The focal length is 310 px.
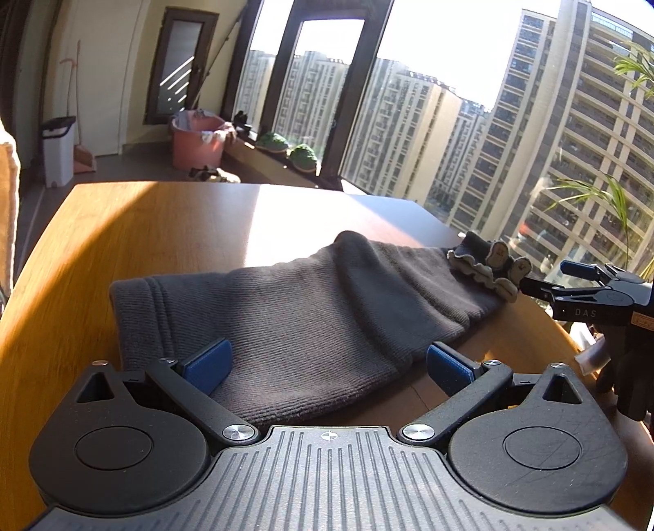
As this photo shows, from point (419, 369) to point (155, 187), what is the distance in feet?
1.07

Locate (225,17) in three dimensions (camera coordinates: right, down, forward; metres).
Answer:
(-0.766, -1.899, 1.608)

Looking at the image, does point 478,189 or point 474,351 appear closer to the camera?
point 474,351

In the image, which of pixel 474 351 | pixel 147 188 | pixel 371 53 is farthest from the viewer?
pixel 371 53

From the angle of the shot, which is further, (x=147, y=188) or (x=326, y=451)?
(x=147, y=188)

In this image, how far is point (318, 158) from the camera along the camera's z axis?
1547mm

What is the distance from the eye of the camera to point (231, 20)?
165.1cm

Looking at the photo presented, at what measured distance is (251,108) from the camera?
76.58 inches

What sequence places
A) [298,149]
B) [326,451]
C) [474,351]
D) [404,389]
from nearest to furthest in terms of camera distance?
[326,451]
[404,389]
[474,351]
[298,149]

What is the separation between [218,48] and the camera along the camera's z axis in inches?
69.12

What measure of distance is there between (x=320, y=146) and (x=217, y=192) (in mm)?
1331

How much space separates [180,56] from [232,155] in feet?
3.06

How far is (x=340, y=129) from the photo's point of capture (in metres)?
1.32

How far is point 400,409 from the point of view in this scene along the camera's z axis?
15.5cm

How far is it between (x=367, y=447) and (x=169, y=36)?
2.47 meters

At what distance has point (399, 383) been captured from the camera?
0.17 metres

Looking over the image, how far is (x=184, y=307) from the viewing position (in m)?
0.15

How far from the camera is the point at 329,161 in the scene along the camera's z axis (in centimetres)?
141.4

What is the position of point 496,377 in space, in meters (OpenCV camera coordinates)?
(0.053, 0.034, 0.081)

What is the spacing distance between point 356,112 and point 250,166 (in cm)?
79.9

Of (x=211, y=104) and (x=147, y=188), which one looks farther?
(x=211, y=104)

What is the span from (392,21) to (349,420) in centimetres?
153.1

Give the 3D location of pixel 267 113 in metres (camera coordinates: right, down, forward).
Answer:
(-0.382, -0.991, 1.735)
